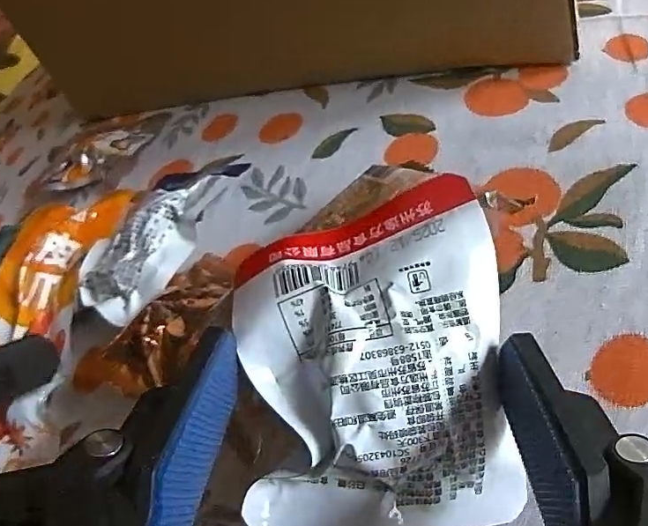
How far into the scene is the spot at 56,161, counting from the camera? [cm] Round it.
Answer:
Close to 32 centimetres.
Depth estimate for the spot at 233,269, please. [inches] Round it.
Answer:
I'd say 8 inches.
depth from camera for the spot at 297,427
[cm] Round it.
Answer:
That's 12 centimetres.
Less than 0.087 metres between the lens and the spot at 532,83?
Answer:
no
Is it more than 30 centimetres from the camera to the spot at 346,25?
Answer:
no
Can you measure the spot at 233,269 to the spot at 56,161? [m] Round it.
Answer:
About 0.19 metres apart.
